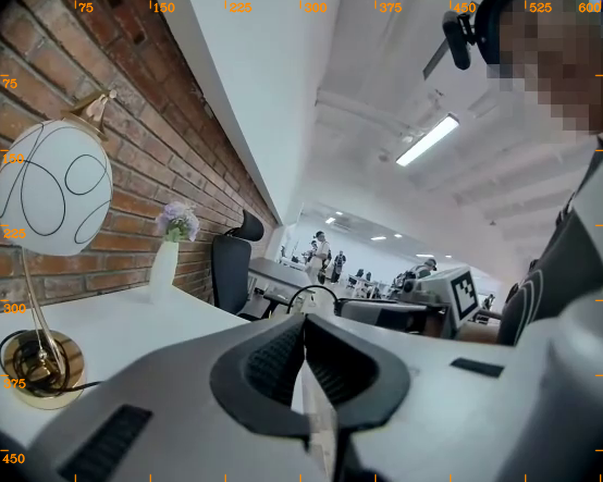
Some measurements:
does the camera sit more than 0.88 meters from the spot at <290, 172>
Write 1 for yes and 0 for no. 1
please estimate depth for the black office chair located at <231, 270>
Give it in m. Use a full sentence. The camera depth at the black office chair located at <231, 270> is 0.97 meters.
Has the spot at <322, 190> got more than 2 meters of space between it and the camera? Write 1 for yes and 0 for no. 1
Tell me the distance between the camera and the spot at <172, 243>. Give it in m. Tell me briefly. The spot at <172, 243> sits 0.43 meters from the camera.
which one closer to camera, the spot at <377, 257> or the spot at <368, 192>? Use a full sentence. Comparing the spot at <377, 257> and the spot at <368, 192>, the smaller distance from the camera belongs to the spot at <368, 192>.
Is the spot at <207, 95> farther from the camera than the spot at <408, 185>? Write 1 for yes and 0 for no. 0
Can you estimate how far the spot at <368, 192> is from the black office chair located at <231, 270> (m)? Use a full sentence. The straight-line distance between the black office chair located at <231, 270> and the spot at <368, 192> is 3.18 meters.
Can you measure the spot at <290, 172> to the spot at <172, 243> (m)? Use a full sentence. As the crow flies, the spot at <290, 172> to the spot at <172, 243> is 1.68 meters.
